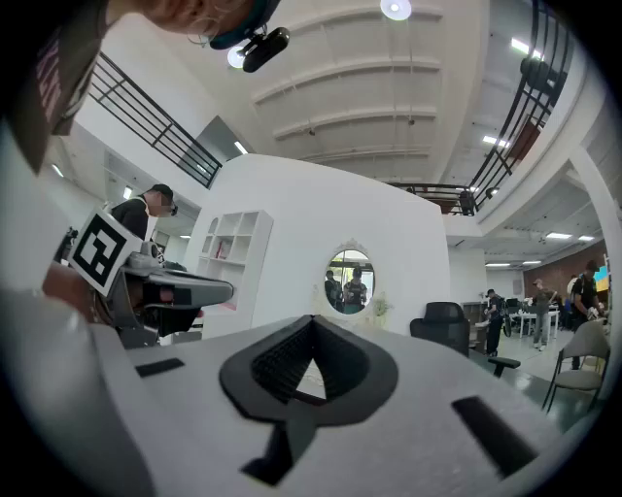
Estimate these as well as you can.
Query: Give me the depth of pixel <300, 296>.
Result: 131.8 centimeters.
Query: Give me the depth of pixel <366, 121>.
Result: 360.9 centimeters.
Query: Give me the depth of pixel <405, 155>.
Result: 415.9 centimeters.
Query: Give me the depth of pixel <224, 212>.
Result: 225.0 centimeters.
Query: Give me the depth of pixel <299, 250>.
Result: 149.5 centimeters.
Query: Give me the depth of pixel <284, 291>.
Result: 140.0 centimeters.
